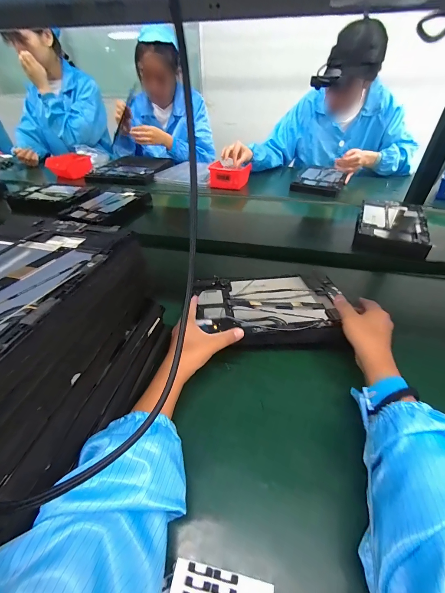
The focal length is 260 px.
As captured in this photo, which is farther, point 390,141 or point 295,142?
point 295,142

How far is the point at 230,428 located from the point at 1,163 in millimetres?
1523

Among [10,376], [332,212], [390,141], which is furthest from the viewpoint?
[332,212]

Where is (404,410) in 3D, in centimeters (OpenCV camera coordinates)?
(16.5, 10.4, 23.5)

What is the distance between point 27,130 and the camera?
1.255 m

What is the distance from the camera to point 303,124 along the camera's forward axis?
1.054 metres

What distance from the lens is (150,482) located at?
0.653ft

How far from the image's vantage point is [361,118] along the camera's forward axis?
0.979 m

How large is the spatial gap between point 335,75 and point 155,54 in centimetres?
69.2

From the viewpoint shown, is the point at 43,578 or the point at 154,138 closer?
the point at 43,578

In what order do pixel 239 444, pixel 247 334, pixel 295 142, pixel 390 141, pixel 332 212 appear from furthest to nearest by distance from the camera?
pixel 332 212 → pixel 295 142 → pixel 390 141 → pixel 247 334 → pixel 239 444

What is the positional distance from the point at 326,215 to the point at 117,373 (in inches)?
47.68

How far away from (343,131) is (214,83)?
1225 millimetres

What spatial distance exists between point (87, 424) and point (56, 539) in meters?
0.081

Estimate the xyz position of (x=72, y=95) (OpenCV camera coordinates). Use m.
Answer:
(-0.695, -0.935, 1.204)

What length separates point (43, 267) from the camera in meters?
0.210

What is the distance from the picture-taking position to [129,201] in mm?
788

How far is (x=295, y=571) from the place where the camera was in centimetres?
21.2

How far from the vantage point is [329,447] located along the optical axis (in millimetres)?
270

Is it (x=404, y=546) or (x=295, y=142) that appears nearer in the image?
(x=404, y=546)

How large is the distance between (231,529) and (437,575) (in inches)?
5.89

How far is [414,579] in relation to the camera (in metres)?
0.172

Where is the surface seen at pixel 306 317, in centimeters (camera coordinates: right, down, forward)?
(12.4, 3.1, 38.0)
